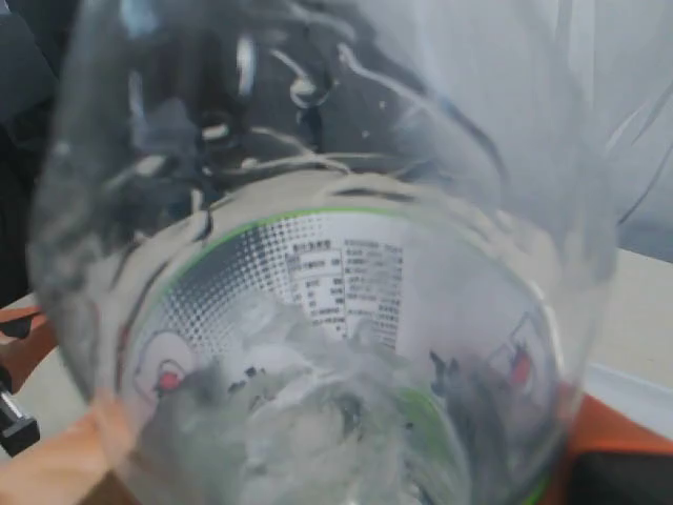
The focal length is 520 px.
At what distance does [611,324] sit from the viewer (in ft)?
1.884

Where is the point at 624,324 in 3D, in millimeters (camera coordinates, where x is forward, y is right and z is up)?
(572, 316, -101)

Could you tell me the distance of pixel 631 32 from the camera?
23.18 inches

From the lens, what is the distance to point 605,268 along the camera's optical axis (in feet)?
2.140

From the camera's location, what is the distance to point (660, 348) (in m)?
0.537

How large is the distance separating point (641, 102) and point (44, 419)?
2.521 ft

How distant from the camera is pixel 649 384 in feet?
1.645

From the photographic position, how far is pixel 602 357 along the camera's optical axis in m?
0.538

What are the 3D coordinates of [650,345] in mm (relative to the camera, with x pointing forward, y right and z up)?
(543, 327, -118)

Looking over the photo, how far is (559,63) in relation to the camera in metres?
0.649

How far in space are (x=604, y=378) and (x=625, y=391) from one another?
0.021 m

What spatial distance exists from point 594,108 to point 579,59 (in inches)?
2.58

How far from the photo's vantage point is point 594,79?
64.5cm

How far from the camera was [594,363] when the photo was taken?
1.747ft

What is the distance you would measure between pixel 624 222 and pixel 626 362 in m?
0.257

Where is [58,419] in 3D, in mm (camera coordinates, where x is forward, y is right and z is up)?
(565, -299, -202)

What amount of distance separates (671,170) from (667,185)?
2.1cm
